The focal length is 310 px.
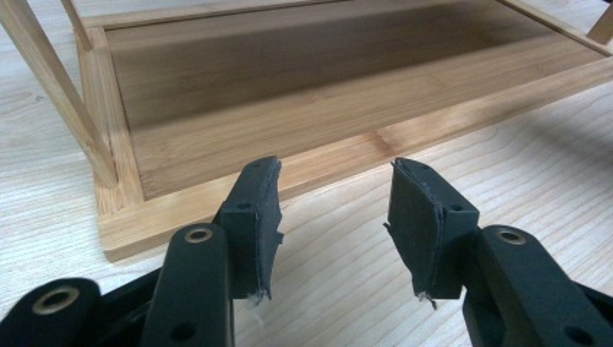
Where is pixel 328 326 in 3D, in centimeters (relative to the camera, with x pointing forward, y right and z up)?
(13.1, 0.9, -6.4)

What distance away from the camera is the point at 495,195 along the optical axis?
185 mm

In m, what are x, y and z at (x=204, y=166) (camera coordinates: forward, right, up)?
(0.175, -0.057, 0.004)

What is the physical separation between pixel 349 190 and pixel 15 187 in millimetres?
176

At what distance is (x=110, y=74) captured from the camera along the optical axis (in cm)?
21.5

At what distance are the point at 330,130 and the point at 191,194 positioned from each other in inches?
3.73

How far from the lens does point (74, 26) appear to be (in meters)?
0.217

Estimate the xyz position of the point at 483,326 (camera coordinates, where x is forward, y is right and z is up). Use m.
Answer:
(0.064, 0.036, -0.031)

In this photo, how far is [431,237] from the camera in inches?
3.02

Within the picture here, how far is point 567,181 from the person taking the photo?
0.199 metres

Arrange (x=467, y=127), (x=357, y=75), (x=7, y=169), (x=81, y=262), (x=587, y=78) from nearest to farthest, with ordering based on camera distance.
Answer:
(x=81, y=262) → (x=7, y=169) → (x=467, y=127) → (x=357, y=75) → (x=587, y=78)

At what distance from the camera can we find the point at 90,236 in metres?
0.147

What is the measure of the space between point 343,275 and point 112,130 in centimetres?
15.2

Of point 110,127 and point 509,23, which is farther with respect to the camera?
point 509,23

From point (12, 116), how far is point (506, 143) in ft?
1.061

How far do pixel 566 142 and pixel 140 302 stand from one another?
278 millimetres

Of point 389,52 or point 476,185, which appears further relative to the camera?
point 389,52

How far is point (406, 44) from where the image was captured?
288 mm

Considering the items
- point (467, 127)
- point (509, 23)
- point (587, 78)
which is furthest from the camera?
point (509, 23)

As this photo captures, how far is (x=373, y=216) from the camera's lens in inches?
6.64

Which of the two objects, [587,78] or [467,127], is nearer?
[467,127]

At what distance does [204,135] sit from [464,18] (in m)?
0.312

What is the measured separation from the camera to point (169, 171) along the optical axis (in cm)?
17.0
